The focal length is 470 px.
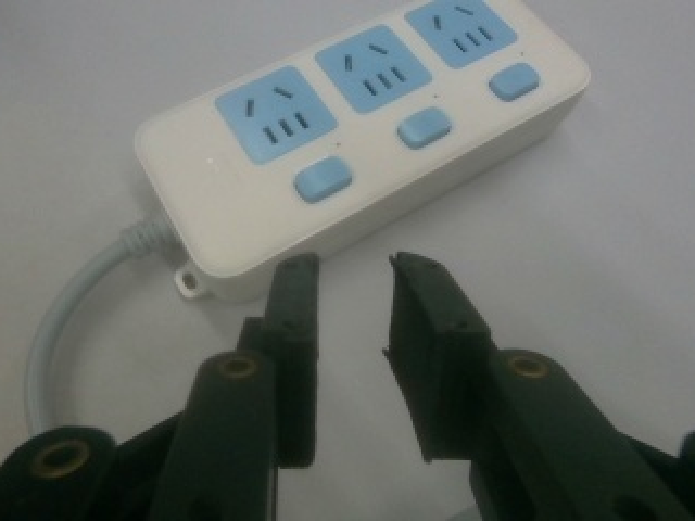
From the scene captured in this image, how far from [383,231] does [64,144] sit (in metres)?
0.139

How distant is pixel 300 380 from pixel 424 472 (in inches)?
3.91

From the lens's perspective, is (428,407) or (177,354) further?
(177,354)

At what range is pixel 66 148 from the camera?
191 millimetres

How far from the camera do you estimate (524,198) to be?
0.198 m

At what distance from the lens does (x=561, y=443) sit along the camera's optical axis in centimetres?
5.7

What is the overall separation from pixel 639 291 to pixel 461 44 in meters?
0.117

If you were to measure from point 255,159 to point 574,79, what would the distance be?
0.409 feet

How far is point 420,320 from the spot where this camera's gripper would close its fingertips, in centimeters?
3.2

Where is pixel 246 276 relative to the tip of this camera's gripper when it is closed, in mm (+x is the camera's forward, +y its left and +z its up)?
(38, 33, 1)

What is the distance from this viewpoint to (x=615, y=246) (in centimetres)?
19.3

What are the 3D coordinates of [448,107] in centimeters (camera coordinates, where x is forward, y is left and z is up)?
(17.5, -3.6, 5.6)

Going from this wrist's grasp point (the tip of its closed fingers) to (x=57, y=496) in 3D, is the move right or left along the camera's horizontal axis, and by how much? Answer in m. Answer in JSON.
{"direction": "left", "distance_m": 0.033}

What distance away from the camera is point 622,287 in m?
0.186

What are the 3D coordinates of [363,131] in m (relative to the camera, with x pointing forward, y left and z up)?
(0.168, -0.005, 0.046)

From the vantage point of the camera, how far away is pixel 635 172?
0.207m

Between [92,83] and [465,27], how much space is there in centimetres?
16.3

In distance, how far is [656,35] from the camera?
23.8 cm

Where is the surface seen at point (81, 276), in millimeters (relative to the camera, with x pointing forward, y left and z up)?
(153, 90, -6)

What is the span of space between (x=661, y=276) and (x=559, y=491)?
6.69 inches

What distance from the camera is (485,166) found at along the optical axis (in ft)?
0.630

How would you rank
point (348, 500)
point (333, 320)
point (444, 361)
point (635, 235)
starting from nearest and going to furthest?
1. point (444, 361)
2. point (348, 500)
3. point (333, 320)
4. point (635, 235)

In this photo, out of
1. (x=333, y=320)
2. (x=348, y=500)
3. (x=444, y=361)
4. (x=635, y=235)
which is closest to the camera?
(x=444, y=361)

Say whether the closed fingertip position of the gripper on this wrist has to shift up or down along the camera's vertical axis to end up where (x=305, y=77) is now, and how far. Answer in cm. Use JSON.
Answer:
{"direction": "up", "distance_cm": 7.5}

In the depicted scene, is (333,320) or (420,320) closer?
(420,320)

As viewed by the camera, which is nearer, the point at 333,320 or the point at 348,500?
the point at 348,500

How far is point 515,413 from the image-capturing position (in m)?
0.063
